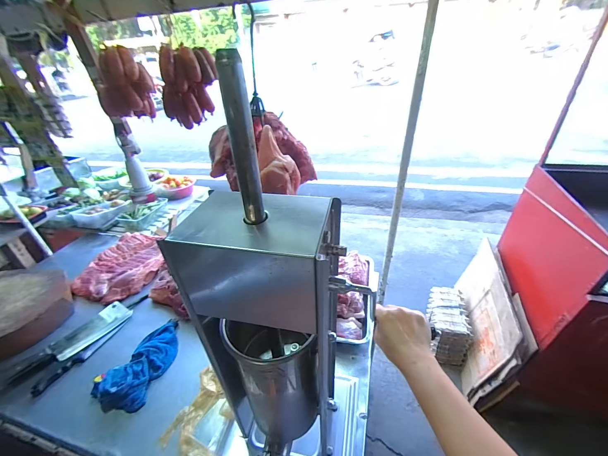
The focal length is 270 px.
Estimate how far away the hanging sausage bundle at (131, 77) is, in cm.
64.8
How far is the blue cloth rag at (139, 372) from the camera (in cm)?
81.3
